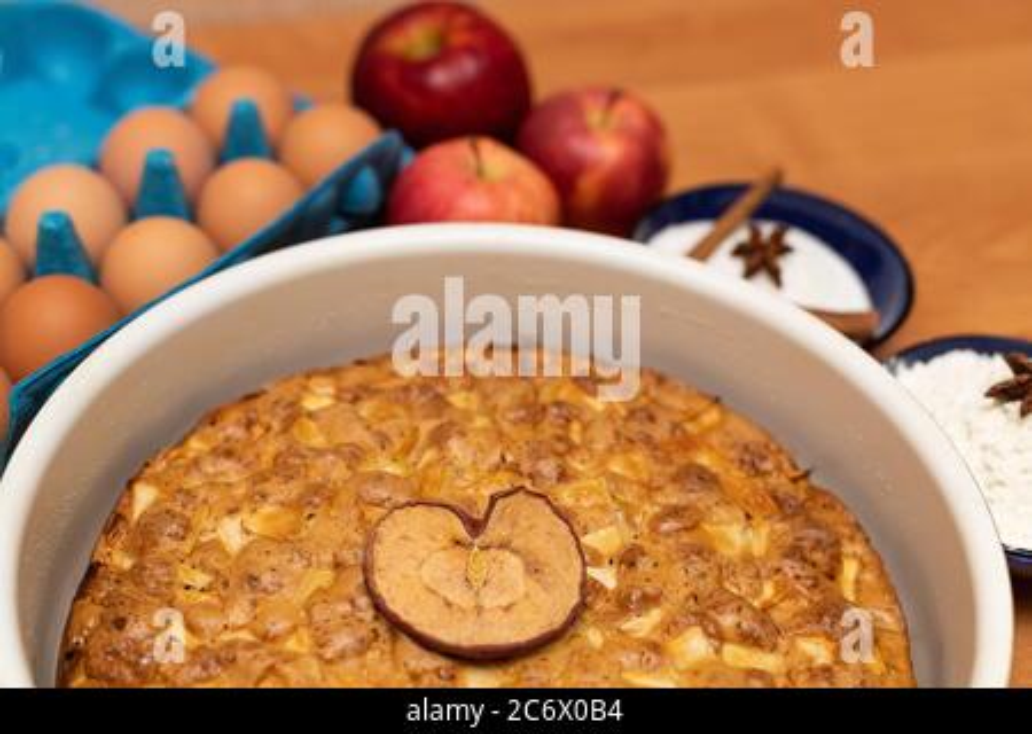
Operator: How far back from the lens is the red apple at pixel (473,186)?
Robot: 32.0 inches
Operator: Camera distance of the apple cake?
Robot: 25.9 inches
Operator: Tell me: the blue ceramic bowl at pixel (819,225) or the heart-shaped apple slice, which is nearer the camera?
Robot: the heart-shaped apple slice
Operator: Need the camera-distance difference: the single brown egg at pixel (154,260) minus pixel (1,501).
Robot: 4.7 inches
